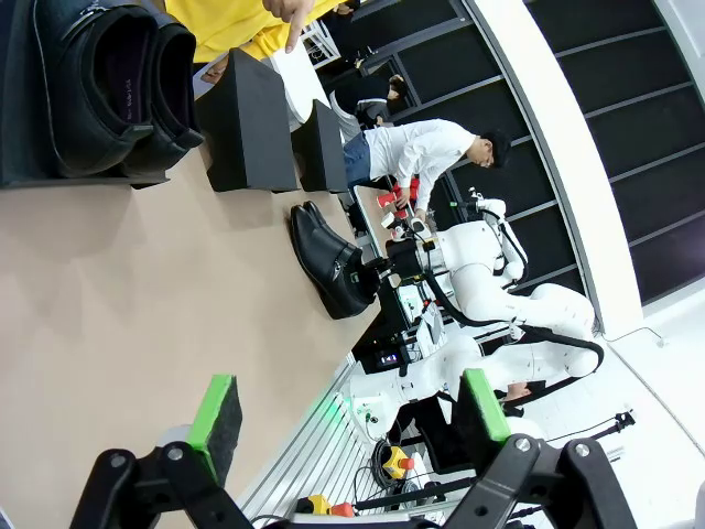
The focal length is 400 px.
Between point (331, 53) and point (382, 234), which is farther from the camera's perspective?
point (331, 53)

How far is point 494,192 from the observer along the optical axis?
433.3cm

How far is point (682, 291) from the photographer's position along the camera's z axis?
363.9cm

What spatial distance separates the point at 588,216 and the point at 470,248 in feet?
12.607

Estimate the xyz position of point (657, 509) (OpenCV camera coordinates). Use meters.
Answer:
(1.787, 1.398, 1.525)

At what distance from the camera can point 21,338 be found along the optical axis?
0.242m

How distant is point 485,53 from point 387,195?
2.774 meters

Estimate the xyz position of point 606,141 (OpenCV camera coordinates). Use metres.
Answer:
(2.840, -1.440, 3.670)

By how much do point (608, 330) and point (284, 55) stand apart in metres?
4.391

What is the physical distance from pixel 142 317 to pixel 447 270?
0.633 m

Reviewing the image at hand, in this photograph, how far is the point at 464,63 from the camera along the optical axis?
4.095m

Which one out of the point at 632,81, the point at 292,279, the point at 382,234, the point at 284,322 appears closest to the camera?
the point at 284,322

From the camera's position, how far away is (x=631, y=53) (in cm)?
331.9

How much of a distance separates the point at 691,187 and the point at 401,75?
3796 mm

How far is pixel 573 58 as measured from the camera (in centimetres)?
357.1

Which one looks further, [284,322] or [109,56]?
[284,322]

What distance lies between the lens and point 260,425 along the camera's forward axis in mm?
505

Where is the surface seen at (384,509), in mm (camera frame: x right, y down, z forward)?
(96, 687, 1009)

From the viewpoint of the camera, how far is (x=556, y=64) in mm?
3628

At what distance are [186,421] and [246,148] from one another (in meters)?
0.413

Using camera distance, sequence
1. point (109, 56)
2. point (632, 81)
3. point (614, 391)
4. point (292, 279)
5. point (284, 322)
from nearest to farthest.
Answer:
point (109, 56)
point (284, 322)
point (292, 279)
point (614, 391)
point (632, 81)

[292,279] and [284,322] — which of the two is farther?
[292,279]

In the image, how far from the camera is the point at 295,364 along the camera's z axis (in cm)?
66.0
